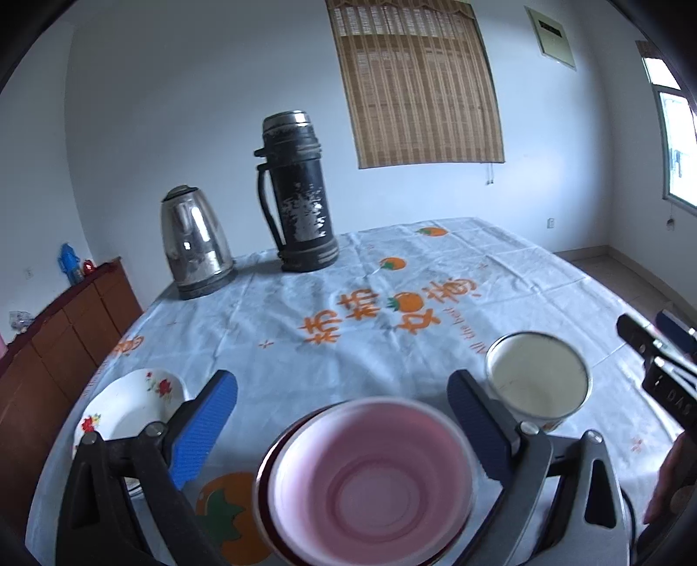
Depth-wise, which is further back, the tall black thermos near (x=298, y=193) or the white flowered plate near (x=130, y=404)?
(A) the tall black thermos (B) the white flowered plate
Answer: A
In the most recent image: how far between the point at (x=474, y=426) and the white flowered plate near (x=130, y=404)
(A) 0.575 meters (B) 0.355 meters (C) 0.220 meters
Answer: B
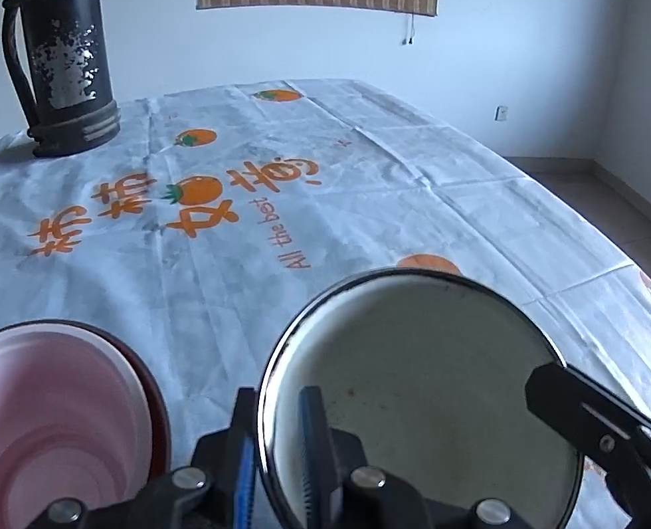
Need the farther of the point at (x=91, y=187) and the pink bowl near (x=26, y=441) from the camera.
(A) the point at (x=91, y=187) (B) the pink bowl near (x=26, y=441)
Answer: A
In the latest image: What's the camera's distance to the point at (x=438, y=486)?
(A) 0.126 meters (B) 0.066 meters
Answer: A
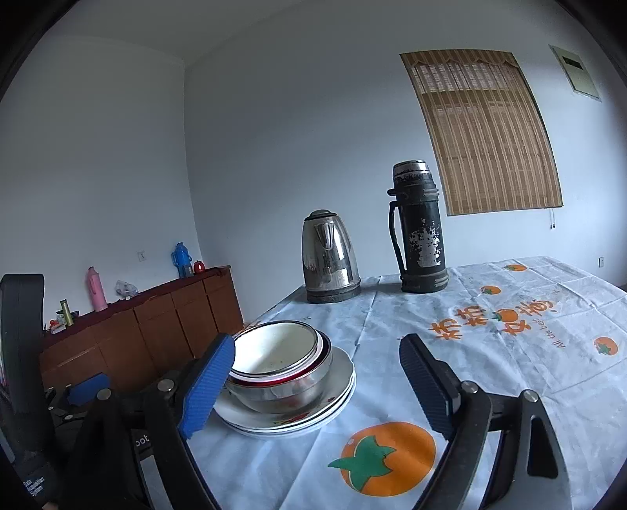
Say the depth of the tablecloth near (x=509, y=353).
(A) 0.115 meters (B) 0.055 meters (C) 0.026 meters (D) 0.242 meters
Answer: D
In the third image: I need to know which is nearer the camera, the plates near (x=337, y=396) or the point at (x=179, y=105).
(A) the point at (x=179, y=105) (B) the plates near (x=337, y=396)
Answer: B
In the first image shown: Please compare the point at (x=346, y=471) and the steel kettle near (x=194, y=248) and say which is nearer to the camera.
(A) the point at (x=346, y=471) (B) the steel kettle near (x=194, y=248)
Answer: A
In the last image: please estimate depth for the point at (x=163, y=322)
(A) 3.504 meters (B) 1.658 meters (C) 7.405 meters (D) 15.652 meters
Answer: B
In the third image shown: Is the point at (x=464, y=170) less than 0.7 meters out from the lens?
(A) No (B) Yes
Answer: A
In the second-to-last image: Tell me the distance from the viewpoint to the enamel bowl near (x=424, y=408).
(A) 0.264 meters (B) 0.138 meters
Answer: B
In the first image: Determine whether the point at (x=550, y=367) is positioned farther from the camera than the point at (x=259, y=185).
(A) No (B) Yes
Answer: A
